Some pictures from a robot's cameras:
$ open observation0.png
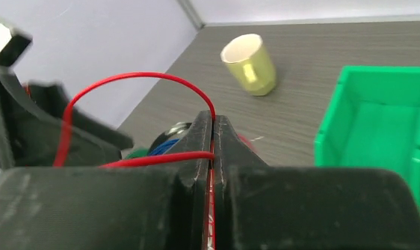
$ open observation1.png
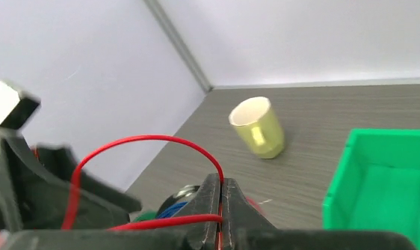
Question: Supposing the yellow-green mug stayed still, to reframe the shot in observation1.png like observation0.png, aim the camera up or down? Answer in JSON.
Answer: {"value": "down"}

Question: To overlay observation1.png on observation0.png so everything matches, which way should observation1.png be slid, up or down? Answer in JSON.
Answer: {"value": "up"}

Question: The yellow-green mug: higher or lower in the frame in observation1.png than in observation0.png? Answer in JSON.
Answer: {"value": "lower"}

